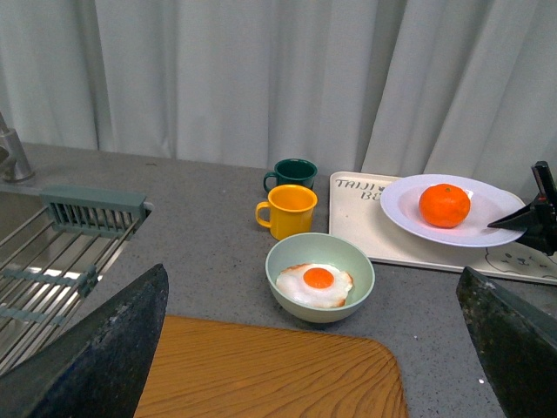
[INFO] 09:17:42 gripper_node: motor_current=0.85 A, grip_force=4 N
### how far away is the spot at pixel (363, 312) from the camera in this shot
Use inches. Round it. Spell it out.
seventeen inches

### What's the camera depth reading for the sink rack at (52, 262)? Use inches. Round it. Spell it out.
twenty-two inches

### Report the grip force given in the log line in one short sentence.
The grip force is 4 N.

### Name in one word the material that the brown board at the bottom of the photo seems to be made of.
Wood

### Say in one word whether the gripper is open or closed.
Open

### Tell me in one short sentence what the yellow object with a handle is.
It is a yellow mug.

